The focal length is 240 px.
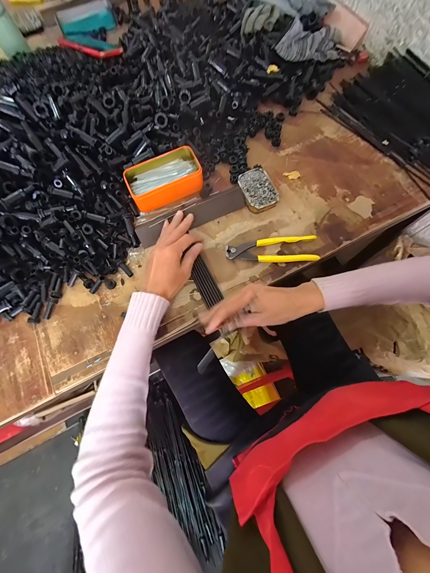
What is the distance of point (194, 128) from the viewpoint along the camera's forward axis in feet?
1.609

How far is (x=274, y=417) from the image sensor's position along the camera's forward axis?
0.469 meters

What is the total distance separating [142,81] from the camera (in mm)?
560

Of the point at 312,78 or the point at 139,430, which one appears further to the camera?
the point at 312,78

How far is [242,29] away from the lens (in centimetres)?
56.1

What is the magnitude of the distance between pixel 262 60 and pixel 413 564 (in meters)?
0.763

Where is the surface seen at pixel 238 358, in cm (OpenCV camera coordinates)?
(10.7, 32.4, 106.1)

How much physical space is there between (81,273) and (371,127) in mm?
648

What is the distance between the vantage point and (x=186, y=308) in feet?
1.380

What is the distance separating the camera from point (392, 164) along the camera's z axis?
1.549ft

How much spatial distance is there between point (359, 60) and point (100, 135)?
2.006 ft

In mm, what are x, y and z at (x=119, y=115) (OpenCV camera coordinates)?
(-189, -339, 470)

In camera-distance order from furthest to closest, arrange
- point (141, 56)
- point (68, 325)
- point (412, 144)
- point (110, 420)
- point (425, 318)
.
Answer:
1. point (141, 56)
2. point (425, 318)
3. point (412, 144)
4. point (68, 325)
5. point (110, 420)

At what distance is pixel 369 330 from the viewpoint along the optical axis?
2.111 feet

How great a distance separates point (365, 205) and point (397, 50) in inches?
13.30

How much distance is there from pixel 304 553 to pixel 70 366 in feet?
1.270

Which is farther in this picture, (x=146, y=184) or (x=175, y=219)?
(x=146, y=184)

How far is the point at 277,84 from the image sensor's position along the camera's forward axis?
52.2 cm

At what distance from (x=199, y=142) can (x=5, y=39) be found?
0.591m

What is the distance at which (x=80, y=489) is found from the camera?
26.7 centimetres

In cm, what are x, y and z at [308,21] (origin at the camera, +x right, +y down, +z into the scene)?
(21.4, -60.8, 54.2)

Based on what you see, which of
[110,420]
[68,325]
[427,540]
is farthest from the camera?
[68,325]

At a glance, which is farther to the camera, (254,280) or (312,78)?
(312,78)
